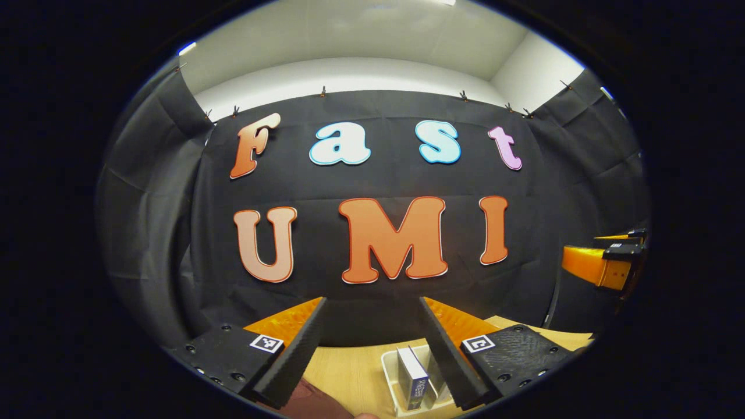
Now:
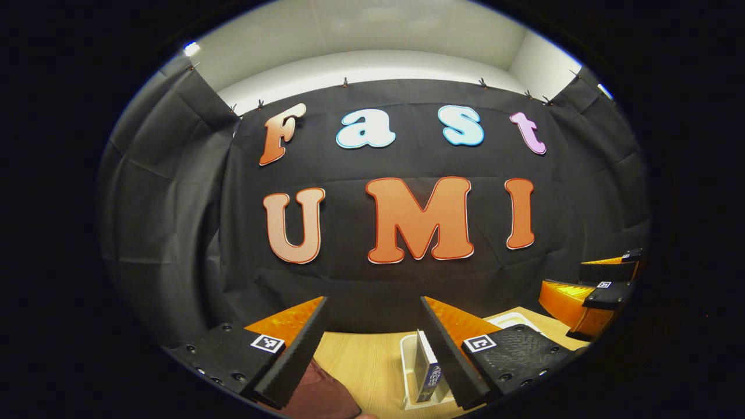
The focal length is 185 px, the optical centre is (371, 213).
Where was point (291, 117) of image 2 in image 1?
[264, 128]
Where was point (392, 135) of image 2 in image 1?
[367, 151]
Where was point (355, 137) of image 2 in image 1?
[329, 152]
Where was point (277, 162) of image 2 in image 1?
[249, 176]
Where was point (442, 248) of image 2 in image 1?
[416, 267]
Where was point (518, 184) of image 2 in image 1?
[493, 202]
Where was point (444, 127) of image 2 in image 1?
[421, 143]
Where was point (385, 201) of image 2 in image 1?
[358, 221]
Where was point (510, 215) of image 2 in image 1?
[484, 232]
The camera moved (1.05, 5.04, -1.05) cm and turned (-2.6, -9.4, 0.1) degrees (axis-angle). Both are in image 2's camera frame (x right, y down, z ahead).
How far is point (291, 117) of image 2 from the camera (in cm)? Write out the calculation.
Same point in image 1: (264, 128)
Lens distortion: too large to triangulate
Depth ≈ 74.0 cm
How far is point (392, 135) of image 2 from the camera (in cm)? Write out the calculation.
Same point in image 1: (367, 151)
Lens distortion: too large to triangulate
Depth ≈ 67.0 cm
